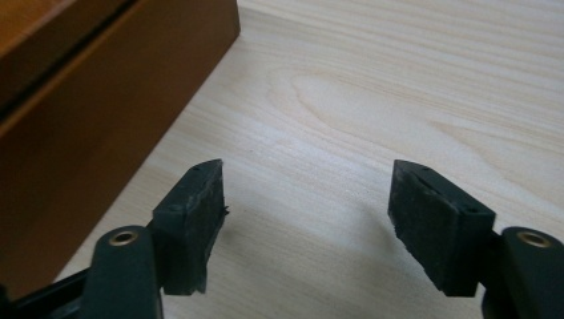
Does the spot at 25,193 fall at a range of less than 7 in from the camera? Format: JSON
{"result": true}
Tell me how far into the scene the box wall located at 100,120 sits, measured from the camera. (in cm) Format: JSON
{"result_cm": 9.6}
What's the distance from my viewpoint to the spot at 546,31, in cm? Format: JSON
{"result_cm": 16.0}
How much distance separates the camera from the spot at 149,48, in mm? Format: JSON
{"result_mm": 104}
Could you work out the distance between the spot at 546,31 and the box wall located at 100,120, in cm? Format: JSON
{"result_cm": 22.6}
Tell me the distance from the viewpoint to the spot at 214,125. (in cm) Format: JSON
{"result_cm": 13.3}
